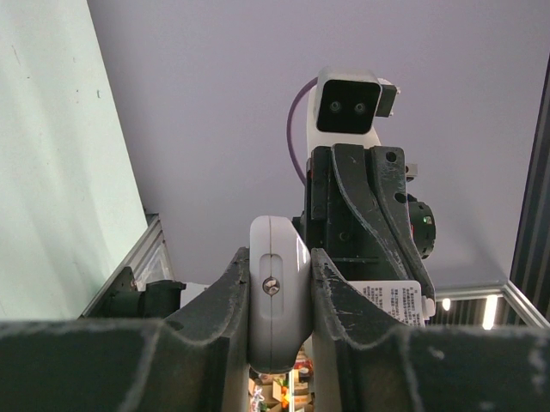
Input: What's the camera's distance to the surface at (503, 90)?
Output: Roughly 31.8 in.
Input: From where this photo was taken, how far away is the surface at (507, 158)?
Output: Roughly 34.4 in.
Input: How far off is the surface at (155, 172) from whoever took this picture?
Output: Roughly 35.0 in.
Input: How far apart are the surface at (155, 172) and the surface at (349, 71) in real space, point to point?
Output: Roughly 27.9 in.
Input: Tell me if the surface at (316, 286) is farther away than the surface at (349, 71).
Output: Nope.
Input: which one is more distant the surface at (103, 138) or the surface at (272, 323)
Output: The surface at (103, 138).
